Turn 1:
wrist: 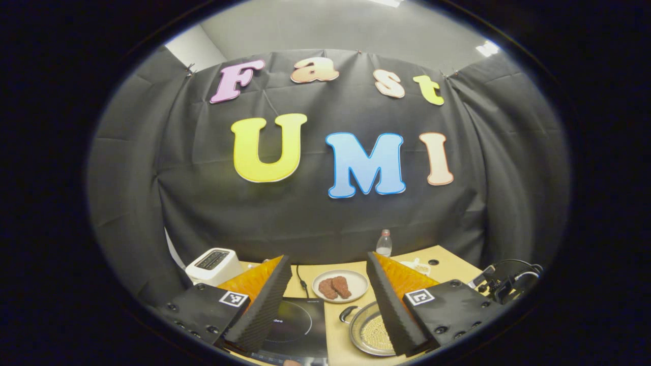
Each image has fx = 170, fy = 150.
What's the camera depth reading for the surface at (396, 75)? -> ~76.3 centimeters
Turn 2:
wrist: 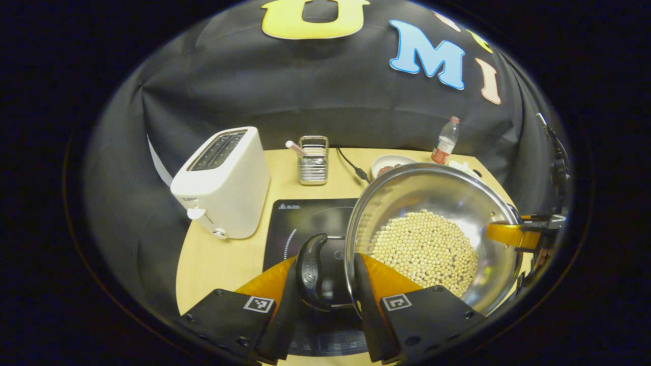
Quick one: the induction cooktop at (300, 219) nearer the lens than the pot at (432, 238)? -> no
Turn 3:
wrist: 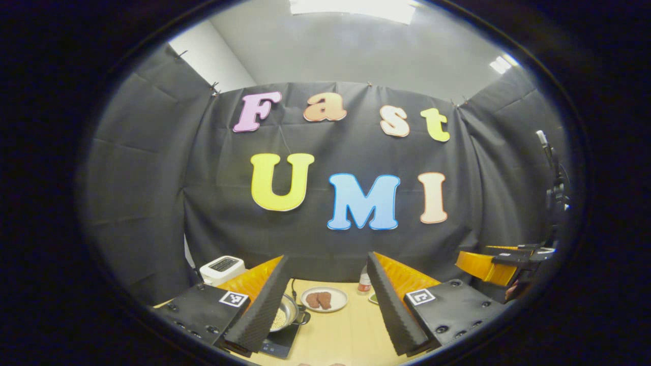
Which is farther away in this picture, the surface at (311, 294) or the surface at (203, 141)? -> the surface at (203, 141)
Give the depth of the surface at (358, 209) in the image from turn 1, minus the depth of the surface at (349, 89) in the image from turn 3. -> -33.8 centimeters
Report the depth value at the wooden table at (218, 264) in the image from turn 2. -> ~26.0 centimeters
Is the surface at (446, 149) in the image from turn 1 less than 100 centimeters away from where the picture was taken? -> yes
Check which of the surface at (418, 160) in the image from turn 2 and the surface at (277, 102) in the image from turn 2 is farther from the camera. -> the surface at (418, 160) in the image from turn 2
